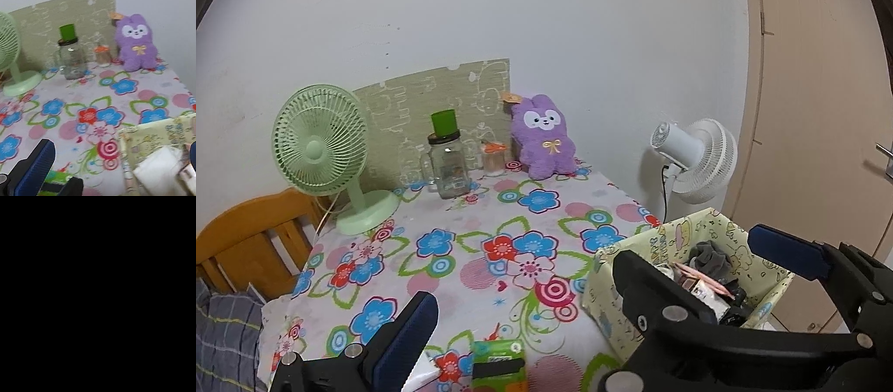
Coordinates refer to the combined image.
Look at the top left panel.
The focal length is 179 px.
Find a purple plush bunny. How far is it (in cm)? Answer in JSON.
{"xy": [137, 41], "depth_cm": 60.1}
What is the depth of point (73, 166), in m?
0.320
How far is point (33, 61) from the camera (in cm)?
70.7
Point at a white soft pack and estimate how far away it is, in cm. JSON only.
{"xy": [161, 175], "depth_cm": 22.9}
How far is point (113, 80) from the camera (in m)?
0.586
